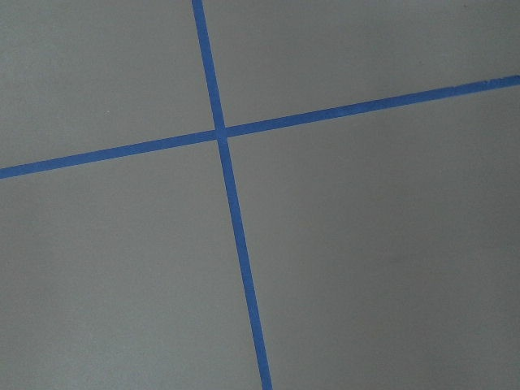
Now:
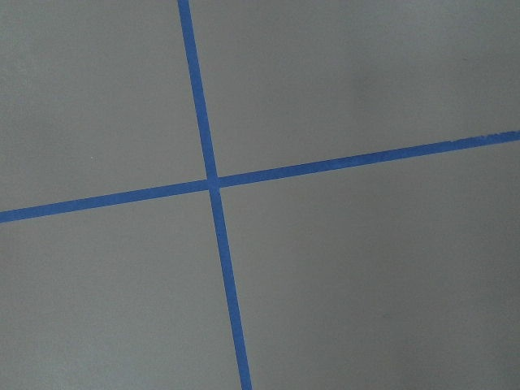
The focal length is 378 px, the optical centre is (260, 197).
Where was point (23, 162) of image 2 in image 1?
[44, 117]
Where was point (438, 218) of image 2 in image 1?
[443, 164]
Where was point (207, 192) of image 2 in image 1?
[215, 141]
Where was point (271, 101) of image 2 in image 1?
[275, 52]
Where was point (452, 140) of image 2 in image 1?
[455, 86]
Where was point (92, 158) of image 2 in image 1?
[107, 111]
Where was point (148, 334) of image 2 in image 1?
[161, 279]
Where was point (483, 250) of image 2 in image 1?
[491, 195]
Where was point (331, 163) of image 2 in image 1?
[335, 111]
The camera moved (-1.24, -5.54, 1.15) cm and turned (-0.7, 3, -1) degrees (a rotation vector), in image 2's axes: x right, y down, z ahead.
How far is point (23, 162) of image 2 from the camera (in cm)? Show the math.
Match in image 1: (44, 117)
Lens distortion: small
With the camera's turn undone = (44, 117) rotated by (0.7, -3, 1) degrees = (18, 105)
Shift in y = 105 - 162 = -57 px
Pixels from centre = 105 - 197 = -92 px
Depth = (focal length * move down - pixels from centre * move ahead) / shift = (378 * (-5.54) - (-92) * 1.15) / (-57) = (-2094.12 - (-105.8)) / (-57) = -1988.32 / (-57) = 34.9 cm
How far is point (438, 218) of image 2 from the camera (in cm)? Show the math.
Match in image 1: (443, 164)
Lens distortion: small
With the camera's turn undone = (443, 164) rotated by (0.7, -3, 1) degrees = (420, 163)
Shift in y = 163 - 218 = -55 px
Pixels from centre = 163 - 197 = -34 px
Depth = (focal length * move down - pixels from centre * move ahead) / shift = (378 * (-5.54) - (-34) * 1.15) / (-55) = (-2094.12 - (-39.1)) / (-55) = -2055.02 / (-55) = 37.4 cm
